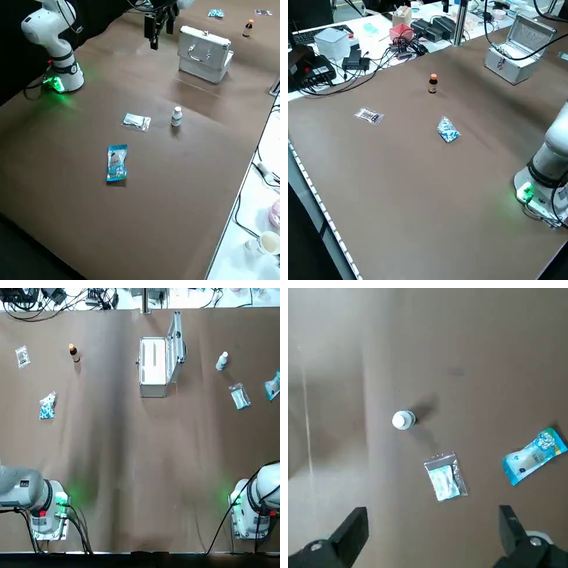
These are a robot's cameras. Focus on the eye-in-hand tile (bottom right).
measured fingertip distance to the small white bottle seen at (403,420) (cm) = 39
